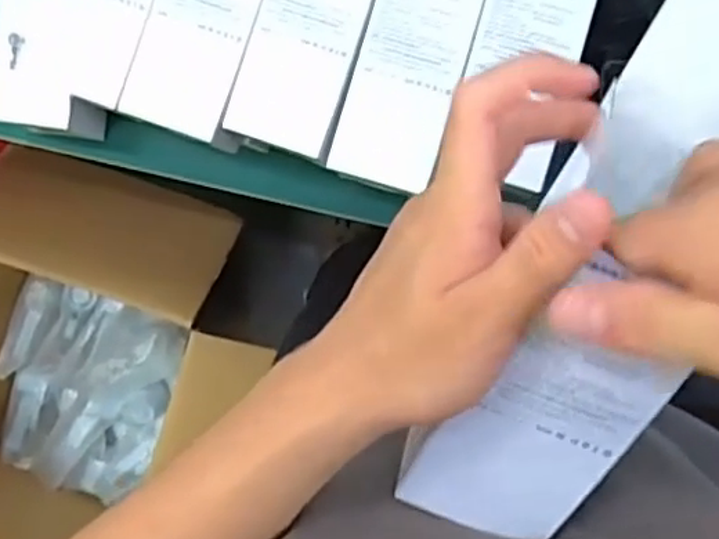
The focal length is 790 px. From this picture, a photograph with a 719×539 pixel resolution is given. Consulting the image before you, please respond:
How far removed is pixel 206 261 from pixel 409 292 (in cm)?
95.4

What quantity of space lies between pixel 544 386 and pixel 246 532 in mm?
126

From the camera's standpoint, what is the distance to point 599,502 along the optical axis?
0.359 metres

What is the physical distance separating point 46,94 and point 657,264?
54.0cm

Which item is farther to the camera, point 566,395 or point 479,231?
point 566,395

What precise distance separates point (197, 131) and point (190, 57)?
0.052 metres

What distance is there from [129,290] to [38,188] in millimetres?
203

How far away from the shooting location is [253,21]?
0.546 metres

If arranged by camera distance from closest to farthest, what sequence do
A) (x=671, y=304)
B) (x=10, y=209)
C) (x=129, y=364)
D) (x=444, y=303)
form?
(x=671, y=304)
(x=444, y=303)
(x=10, y=209)
(x=129, y=364)

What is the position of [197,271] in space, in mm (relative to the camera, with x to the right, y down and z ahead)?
(-245, 3, 1205)

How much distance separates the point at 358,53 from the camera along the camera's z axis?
0.539 metres

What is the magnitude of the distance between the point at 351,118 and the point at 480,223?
0.951ft

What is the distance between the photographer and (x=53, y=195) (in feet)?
3.946

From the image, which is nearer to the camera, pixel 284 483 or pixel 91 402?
pixel 284 483

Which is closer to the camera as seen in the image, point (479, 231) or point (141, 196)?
point (479, 231)

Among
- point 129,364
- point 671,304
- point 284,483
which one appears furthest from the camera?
point 129,364

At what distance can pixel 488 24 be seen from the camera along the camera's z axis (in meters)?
0.530

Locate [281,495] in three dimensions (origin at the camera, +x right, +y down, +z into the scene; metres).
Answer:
(-0.029, 0.086, 0.304)

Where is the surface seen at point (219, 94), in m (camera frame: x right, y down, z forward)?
(-0.098, -0.122, 0.552)

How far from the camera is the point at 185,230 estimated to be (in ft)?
3.937

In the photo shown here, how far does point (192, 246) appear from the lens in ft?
3.941

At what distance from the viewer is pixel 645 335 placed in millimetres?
225

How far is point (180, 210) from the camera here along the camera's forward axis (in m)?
1.199
